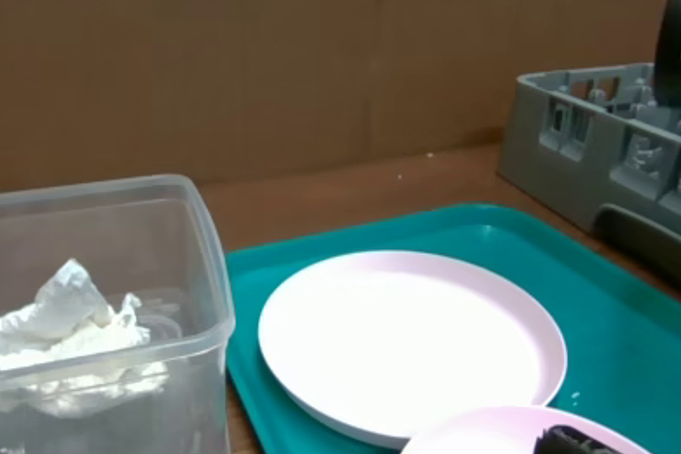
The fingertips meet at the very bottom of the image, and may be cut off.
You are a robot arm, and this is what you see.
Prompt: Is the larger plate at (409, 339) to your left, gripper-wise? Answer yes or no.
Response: No

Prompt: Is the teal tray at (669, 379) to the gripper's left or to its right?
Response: Right

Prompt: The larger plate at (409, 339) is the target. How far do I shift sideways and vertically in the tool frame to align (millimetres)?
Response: 94 mm right, 145 mm down

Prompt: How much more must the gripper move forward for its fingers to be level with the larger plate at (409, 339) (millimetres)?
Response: 237 mm

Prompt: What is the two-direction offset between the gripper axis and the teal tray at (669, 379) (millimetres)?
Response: 241 mm right, 146 mm down

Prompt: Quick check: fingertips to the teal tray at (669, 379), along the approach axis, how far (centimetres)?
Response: 19.7 cm

